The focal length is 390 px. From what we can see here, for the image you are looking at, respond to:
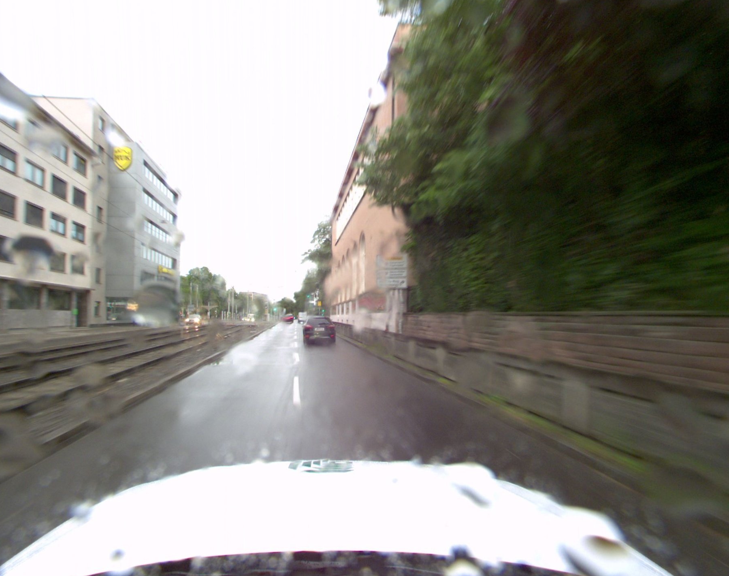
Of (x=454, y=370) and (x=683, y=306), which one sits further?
(x=454, y=370)

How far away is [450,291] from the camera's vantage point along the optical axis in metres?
15.0

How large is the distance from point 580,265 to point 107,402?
9103 mm

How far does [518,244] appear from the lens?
10.5 metres

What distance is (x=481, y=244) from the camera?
12.2m

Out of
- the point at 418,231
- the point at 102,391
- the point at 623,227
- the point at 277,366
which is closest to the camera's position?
the point at 102,391

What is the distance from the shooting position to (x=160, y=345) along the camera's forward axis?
17998mm

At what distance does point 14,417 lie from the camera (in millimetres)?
4969

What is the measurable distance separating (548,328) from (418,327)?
879 centimetres

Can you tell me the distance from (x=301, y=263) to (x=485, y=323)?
187ft

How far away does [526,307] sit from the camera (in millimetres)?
10306

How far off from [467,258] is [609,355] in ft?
21.1

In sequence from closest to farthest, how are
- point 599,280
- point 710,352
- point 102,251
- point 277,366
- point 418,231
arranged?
1. point 710,352
2. point 599,280
3. point 277,366
4. point 418,231
5. point 102,251

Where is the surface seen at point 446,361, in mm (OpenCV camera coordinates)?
(1714, 1591, 8780)

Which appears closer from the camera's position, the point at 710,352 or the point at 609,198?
the point at 710,352

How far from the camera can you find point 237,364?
11.4 metres

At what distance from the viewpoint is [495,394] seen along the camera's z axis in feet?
21.2

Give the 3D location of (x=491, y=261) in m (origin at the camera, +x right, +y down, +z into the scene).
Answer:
(3.43, -0.68, 11.51)

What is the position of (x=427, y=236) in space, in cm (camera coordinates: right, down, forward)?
(236, -197, 1616)

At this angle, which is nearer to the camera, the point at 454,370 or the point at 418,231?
the point at 454,370

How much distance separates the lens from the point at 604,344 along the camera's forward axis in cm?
727

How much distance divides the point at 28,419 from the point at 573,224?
1035cm

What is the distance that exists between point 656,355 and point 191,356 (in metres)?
12.6
